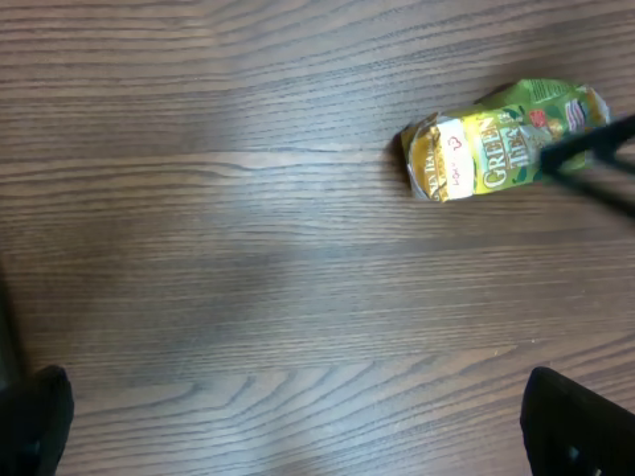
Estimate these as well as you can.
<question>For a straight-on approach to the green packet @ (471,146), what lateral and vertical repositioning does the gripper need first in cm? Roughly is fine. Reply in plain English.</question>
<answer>Before approaching the green packet @ (471,146), the arm must first move 11 cm to the right and 1 cm up.</answer>
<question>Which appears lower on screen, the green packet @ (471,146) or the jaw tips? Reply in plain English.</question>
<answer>The jaw tips are lower in the picture.</answer>
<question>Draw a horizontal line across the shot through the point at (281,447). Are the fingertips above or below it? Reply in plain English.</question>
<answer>The fingertips appear above the point at (281,447) in the shot.</answer>
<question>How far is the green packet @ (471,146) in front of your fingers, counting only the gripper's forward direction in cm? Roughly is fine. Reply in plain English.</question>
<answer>Projected onto the approach axis, the distance from the fingertips to the green packet @ (471,146) comes to 19 cm.</answer>
